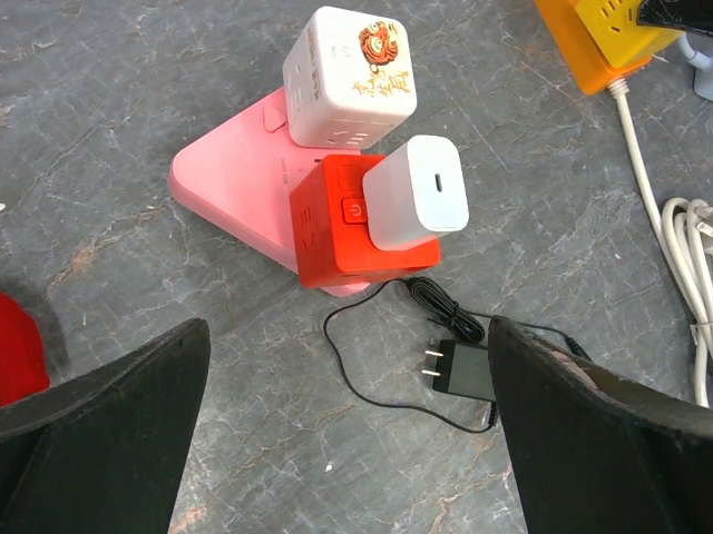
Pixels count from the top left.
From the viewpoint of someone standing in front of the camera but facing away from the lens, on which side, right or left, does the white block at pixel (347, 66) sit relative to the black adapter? left
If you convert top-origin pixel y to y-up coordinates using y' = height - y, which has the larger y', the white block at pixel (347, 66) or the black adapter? the white block
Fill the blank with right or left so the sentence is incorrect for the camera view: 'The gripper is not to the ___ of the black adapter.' left
